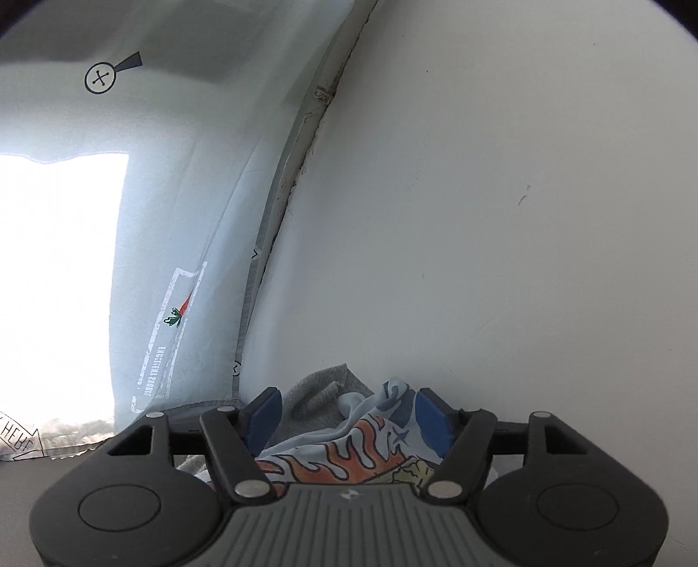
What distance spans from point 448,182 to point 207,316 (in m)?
0.304

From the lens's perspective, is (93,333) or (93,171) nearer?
(93,171)

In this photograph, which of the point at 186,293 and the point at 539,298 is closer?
the point at 539,298

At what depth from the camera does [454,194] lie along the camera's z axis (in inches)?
9.68

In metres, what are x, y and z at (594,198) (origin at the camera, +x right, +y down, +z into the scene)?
(0.179, -0.087, 0.174)

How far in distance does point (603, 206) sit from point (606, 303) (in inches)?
2.79

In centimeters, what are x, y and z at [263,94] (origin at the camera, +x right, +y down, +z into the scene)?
(-8.3, -22.1, 25.9)

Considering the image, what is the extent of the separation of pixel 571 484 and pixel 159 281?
1.177ft

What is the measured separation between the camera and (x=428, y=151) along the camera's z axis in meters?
0.253

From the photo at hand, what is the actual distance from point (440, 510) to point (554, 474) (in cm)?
2.9

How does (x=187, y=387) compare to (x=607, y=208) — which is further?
(x=187, y=387)

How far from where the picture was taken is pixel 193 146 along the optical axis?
0.249m

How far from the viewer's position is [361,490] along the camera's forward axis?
2.37 inches

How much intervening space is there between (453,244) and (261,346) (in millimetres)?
288

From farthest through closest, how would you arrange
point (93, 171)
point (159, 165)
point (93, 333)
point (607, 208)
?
point (93, 333) > point (159, 165) > point (93, 171) > point (607, 208)

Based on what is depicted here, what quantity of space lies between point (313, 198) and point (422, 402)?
0.279 meters

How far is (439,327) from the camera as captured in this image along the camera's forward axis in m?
0.272

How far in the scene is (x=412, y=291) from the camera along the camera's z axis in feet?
0.932

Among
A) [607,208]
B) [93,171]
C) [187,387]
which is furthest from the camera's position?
[187,387]

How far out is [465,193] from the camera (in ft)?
0.786

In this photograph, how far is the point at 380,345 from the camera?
1.028 feet

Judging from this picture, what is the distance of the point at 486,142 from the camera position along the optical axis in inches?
8.64

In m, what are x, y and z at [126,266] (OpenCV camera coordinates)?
(-0.220, -0.051, 0.266)
